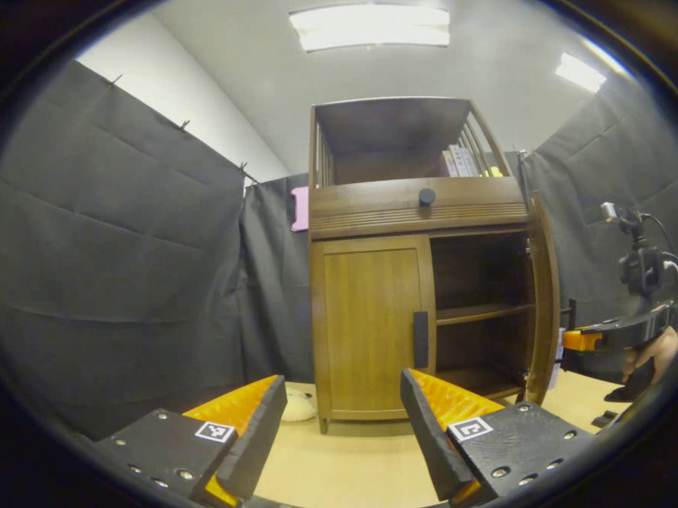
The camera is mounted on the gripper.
[request] Estimate the distance from the camera to the spot at pixel <201, 307>. (Unit: centimetres) Write numbers in words.
[reply] eighty-six centimetres
[request] How far is the spot at pixel <379, 397> from where the picture was taken? (Unit: centimetres) Write numbers in words.
[reply] forty-three centimetres
[request] From the dark handle located at <420, 340>, how far is the wooden shoe cabinet located at <415, 202>? (Unit: centimetres) Write numbers in words.
[reply] thirty-two centimetres
[request] Do you think the wooden shoe cabinet located at <415, 202> or the spot at pixel <171, 360> is closer to the camera?
[reply] the wooden shoe cabinet located at <415, 202>
